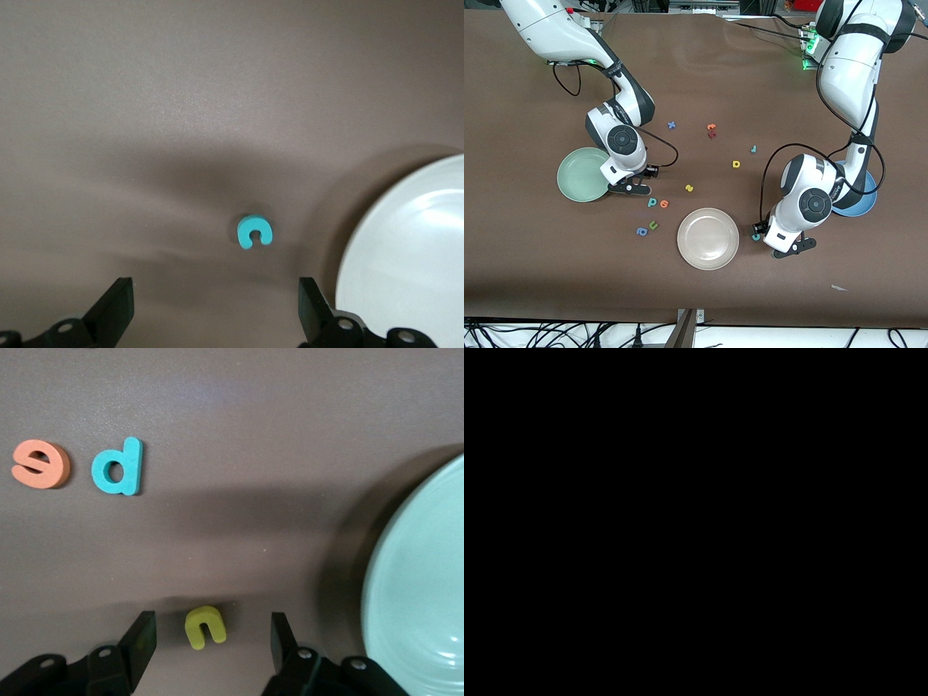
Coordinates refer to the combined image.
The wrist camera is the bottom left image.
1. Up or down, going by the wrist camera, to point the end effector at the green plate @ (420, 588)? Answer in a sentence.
In the wrist camera image, pointing straight at the green plate @ (420, 588) requires the gripper to move up.
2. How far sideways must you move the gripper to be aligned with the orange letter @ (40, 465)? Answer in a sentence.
Measured sideways from the fingers, the position of the orange letter @ (40, 465) is 9.2 cm to the left.
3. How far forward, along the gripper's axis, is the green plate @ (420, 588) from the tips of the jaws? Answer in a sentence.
For the fingertips to be even with the green plate @ (420, 588), the arm must advance 2.1 cm.
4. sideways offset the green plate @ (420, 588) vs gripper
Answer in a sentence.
The lateral move that lines the hand up with the green plate @ (420, 588) is 13.5 cm to the right.
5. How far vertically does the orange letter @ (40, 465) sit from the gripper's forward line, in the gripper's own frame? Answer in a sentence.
In the tool frame, the up-or-down offset from the tool line to the orange letter @ (40, 465) is 9.2 cm up.
